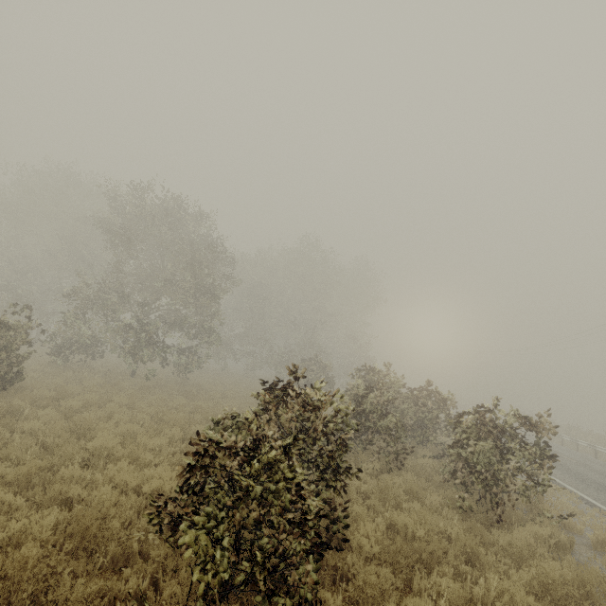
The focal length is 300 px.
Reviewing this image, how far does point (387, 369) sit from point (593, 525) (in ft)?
25.6

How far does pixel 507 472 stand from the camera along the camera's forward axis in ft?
25.6

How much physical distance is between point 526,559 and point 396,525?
2550 millimetres

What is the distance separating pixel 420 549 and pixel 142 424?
357 inches

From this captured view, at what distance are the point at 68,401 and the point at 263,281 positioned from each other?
2334cm

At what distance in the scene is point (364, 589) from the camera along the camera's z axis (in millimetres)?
4020

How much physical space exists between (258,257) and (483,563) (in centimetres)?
3245

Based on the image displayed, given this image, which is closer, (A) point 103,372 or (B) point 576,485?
(B) point 576,485

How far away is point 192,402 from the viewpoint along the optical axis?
1430cm

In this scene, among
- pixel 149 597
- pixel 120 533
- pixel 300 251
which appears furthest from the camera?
pixel 300 251

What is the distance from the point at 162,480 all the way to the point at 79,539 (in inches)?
63.5

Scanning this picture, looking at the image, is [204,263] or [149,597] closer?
[149,597]

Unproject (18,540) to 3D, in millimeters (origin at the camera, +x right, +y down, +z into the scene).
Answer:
(-3637, 3032, 3873)

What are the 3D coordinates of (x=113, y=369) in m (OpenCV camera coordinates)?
(-11.09, 3.90, 17.70)

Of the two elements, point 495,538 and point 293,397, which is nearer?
point 293,397

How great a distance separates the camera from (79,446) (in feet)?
22.6

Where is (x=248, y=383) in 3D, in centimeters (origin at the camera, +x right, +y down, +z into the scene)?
(-482, 708, 2681)

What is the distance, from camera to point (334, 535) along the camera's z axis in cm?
516

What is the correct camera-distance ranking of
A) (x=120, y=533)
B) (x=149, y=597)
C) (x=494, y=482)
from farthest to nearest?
1. (x=494, y=482)
2. (x=120, y=533)
3. (x=149, y=597)

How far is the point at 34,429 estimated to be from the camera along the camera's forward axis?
7719 mm

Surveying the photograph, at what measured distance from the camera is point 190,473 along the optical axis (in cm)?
320

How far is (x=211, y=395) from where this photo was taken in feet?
53.1

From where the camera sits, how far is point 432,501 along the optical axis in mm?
8164
